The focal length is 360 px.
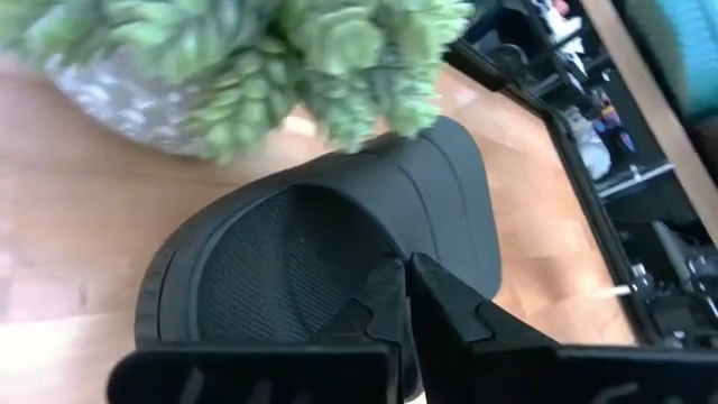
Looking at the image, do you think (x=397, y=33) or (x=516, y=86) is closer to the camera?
(x=397, y=33)

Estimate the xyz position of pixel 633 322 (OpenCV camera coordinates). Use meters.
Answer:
(0.413, 0.178, 0.548)

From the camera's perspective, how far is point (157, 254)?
10.3cm

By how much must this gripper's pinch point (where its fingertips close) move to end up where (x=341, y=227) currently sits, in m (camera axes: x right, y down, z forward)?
(-0.017, -0.011, 0.019)

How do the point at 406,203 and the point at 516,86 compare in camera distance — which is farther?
the point at 516,86

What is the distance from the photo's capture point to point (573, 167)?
61.4 centimetres

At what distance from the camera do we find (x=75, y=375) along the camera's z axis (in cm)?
9.6

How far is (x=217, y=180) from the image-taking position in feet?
0.488

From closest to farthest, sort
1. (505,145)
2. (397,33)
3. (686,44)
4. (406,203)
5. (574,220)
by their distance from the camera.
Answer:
(397,33) → (406,203) → (686,44) → (505,145) → (574,220)

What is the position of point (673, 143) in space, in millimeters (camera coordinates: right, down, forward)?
(176, -35, 203)

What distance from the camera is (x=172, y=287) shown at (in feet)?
0.307

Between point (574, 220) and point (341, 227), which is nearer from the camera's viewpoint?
point (341, 227)

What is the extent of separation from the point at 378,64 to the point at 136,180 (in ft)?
0.305

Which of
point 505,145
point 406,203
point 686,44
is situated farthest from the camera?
point 505,145

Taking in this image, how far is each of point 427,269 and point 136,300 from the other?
0.298ft

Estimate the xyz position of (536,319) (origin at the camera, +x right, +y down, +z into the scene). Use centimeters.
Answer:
(15.9, 10.3, 32.9)

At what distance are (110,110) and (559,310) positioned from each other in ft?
1.367

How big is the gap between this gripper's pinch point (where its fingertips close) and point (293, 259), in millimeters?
35

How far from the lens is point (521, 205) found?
0.416 meters

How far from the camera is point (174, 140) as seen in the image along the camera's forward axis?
0.398 feet

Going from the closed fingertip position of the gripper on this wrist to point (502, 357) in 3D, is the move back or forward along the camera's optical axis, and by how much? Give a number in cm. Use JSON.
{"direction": "back", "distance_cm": 6.6}

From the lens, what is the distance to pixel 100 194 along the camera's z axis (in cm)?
11.6

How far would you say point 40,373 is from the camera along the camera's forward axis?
0.092 m

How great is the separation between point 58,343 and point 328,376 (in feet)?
0.332

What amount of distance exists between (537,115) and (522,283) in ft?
1.283

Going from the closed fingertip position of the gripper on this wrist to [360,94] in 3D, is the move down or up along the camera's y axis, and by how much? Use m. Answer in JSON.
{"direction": "up", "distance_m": 0.049}

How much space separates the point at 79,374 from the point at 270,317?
5.2 cm
